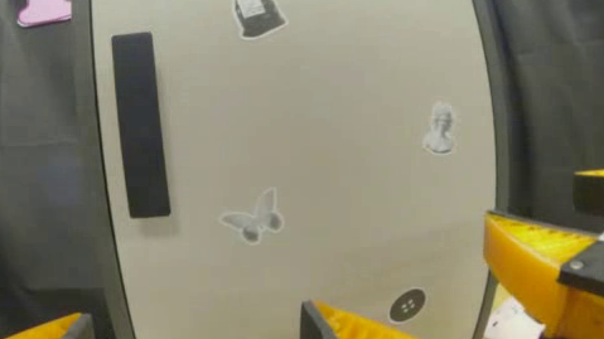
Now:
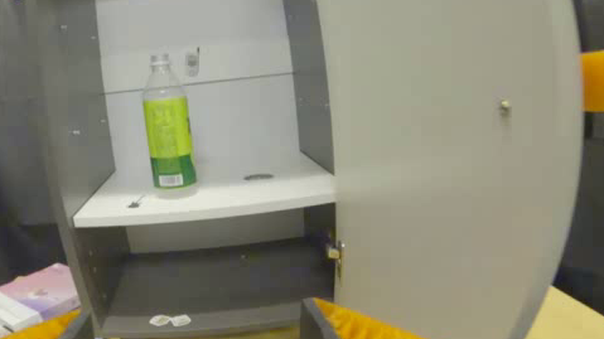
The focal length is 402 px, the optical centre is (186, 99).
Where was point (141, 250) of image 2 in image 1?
hidden
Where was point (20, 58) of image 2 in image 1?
[28, 95]
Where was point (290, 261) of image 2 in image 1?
hidden
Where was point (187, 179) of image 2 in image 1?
hidden
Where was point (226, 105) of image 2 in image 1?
hidden
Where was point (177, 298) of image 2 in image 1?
out of view
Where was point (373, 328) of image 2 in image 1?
on the gripper
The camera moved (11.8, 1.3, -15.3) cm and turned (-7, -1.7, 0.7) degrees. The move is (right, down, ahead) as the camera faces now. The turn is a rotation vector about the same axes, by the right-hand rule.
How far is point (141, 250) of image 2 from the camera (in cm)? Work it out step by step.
Match in image 1: hidden, so can't triangulate
Depth ~ 77.5 cm
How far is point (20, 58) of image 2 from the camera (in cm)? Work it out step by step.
Match in image 1: (28, 95)
Lens distortion: too large to triangulate
Depth ~ 110.9 cm
